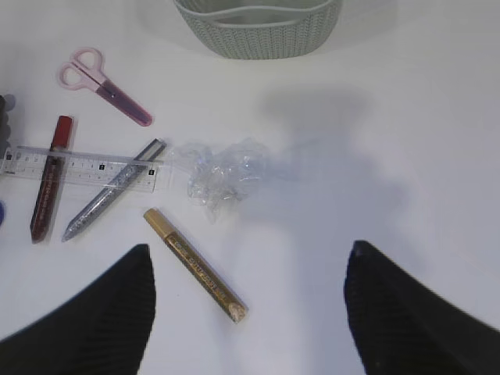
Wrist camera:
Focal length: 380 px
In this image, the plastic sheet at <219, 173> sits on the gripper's left.
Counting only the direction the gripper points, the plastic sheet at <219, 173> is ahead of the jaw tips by 9.4 in.
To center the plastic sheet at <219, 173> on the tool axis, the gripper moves 0.9 in to the left and 3.2 in down.
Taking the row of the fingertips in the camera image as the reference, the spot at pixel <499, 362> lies below it.
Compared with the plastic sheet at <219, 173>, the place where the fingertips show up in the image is lower.
